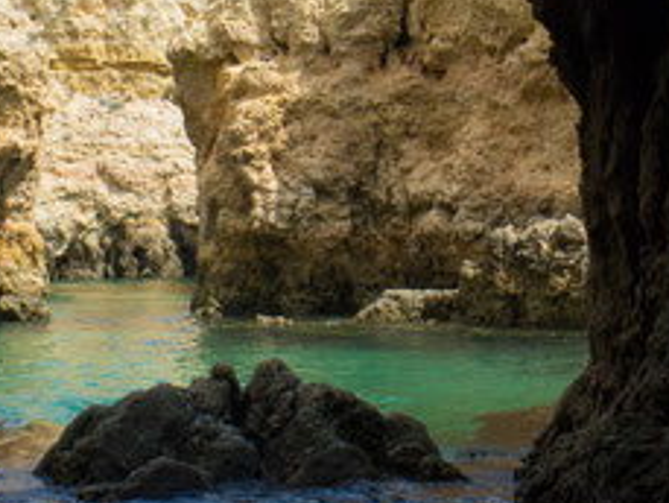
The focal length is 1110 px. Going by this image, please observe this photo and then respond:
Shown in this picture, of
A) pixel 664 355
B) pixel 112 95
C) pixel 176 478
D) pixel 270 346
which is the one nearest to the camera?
pixel 664 355

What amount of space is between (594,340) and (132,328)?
18774 millimetres

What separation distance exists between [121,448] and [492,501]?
2.88 metres

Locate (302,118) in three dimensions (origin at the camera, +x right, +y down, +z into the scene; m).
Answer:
(-0.81, -3.26, 27.36)

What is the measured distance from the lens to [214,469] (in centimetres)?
883

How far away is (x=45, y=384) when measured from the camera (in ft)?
50.6

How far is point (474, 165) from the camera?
992 inches

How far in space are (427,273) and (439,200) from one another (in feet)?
6.07

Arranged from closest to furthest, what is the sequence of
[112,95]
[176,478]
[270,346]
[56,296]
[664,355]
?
[664,355] → [176,478] → [270,346] → [56,296] → [112,95]

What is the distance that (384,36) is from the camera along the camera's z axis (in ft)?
88.4

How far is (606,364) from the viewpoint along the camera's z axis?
6721mm

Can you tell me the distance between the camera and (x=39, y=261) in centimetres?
2785

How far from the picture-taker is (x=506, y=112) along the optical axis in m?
25.0

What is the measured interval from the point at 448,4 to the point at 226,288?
8934mm

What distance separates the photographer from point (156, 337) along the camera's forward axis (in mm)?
22739

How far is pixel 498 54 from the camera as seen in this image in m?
25.2

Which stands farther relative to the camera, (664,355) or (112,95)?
(112,95)

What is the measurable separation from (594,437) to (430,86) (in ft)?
69.4

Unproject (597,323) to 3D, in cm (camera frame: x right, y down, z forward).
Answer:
(158, 44, 707)

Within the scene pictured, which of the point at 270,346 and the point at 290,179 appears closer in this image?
the point at 270,346

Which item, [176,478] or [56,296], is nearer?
[176,478]

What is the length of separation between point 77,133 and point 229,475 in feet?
151

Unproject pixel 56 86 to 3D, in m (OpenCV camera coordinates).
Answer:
(-14.26, -8.52, 55.88)
